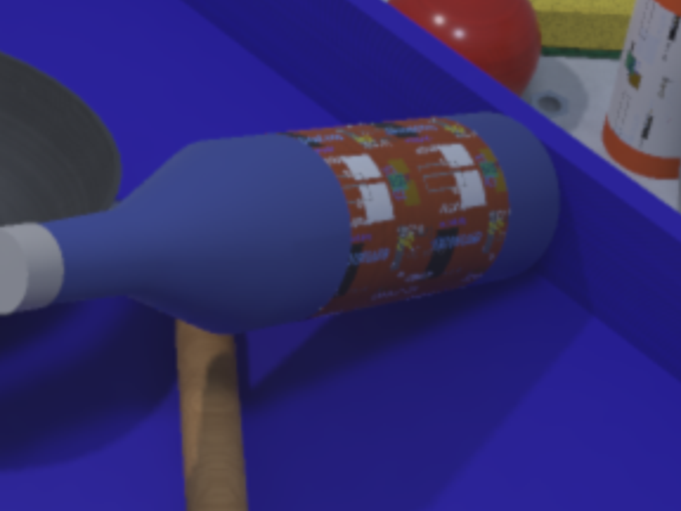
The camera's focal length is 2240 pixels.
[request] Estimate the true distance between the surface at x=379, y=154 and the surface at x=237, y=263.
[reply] 0.098 meters
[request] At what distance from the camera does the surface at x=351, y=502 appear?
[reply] 0.926 meters
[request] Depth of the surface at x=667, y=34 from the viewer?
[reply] 1.038 meters
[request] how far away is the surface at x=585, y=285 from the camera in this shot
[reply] 1.015 meters
